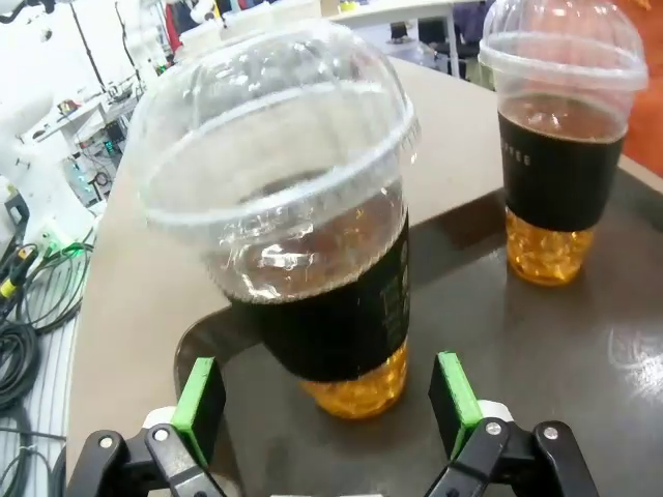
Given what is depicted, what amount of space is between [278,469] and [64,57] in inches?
106.18

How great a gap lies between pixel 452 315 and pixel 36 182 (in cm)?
81.8

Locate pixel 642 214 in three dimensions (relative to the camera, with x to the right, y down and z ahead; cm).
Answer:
(26.4, -3.8, 24.0)

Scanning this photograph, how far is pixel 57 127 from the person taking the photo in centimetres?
174.8

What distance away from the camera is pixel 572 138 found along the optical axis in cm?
14.4

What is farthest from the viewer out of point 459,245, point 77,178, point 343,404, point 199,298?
point 77,178

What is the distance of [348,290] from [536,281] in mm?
173

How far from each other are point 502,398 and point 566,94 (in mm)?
155

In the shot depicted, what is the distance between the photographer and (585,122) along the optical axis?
5.36 inches

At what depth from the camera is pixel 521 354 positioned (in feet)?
0.639

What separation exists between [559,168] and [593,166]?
0.018 meters

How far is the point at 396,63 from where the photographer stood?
0.672 m

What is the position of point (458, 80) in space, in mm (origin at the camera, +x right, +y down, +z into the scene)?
(206, -293, 545)

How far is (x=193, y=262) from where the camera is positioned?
0.333 meters

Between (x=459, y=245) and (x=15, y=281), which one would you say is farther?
(x=15, y=281)

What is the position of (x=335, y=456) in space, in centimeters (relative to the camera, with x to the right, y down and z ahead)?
(0.1, 10.3, 17.8)

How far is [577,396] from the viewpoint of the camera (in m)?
0.166

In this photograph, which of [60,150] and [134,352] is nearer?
[134,352]

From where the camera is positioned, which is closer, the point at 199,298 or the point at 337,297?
the point at 337,297

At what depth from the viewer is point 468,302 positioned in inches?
9.09

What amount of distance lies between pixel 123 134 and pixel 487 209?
7.888 feet

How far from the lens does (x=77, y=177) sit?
261.4 cm

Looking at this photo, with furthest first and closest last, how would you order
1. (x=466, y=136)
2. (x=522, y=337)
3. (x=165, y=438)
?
1. (x=466, y=136)
2. (x=522, y=337)
3. (x=165, y=438)
